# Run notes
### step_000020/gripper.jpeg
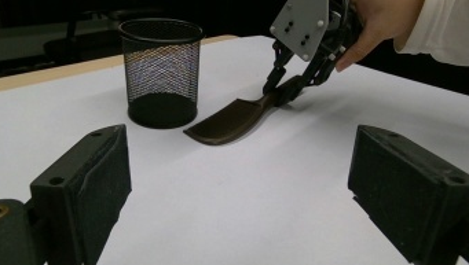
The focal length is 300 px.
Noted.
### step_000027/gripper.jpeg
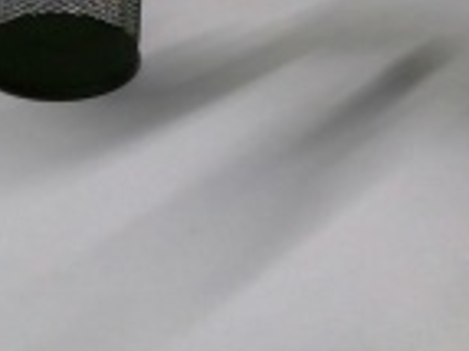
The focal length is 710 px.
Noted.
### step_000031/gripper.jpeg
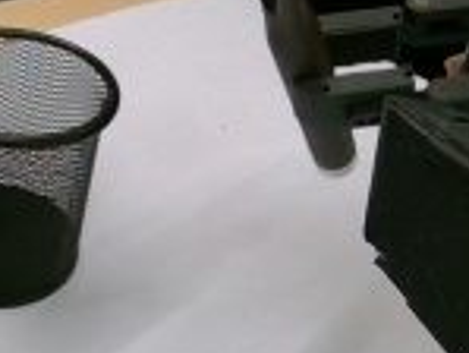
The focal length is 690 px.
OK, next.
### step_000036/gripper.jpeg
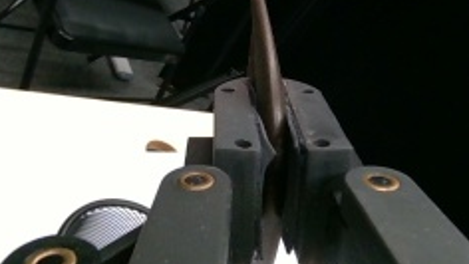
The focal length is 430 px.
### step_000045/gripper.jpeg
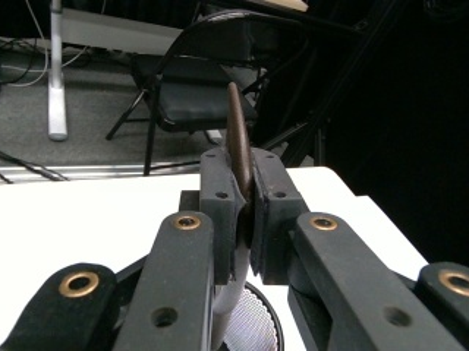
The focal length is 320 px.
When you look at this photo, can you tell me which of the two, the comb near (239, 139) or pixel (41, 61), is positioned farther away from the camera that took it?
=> Pixel (41, 61).
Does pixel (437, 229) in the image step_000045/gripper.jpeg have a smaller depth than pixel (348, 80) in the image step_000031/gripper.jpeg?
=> No.
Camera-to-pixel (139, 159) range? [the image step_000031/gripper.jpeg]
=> 0.424 metres.
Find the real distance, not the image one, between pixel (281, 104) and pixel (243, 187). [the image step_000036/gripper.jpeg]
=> 0.023 metres.
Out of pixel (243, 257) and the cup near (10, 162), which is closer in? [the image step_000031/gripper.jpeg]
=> The cup near (10, 162).
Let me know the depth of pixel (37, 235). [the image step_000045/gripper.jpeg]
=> 0.340 metres.
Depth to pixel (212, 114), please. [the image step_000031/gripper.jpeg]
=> 0.487 metres.
